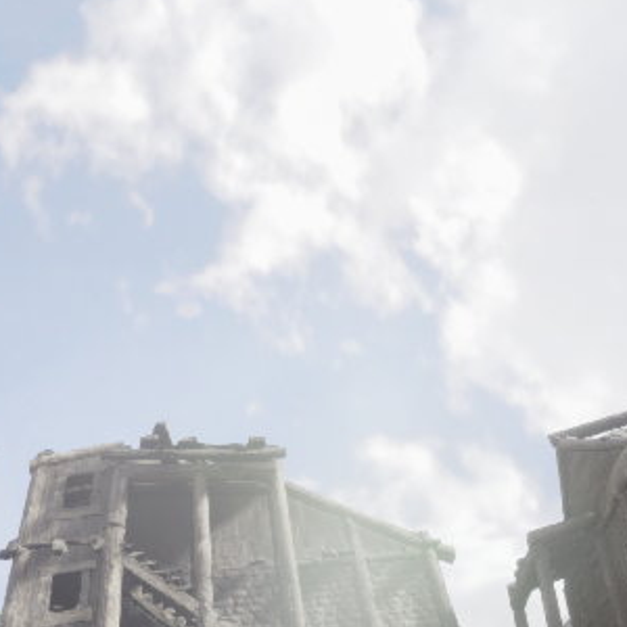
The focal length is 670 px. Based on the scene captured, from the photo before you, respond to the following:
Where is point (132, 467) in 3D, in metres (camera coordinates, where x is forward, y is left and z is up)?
(19.62, 5.08, -4.49)

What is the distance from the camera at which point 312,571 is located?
67.5 feet

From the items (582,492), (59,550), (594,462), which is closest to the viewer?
(59,550)

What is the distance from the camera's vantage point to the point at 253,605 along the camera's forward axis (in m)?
19.6

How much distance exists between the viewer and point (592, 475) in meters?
19.9

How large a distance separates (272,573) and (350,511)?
10.7 feet

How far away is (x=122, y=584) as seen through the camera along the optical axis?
19.3 meters

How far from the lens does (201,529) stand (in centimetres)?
1862

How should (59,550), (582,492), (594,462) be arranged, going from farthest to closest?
(582,492) → (594,462) → (59,550)

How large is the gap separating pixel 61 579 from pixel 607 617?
15721mm

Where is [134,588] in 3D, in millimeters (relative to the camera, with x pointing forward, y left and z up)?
(19297, 4963, -7868)

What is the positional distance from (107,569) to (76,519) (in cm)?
188

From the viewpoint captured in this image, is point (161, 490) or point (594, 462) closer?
point (594, 462)

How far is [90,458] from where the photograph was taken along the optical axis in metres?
19.9

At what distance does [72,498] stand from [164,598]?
4929mm

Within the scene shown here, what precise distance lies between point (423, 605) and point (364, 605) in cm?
191

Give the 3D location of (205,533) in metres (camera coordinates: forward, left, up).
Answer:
(18.58, 2.87, -6.14)

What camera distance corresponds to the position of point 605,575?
18.7m

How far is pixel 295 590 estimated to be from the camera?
58.4 ft

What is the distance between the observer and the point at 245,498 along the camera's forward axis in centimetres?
2192

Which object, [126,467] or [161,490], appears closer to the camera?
[126,467]

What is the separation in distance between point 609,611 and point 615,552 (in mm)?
2197
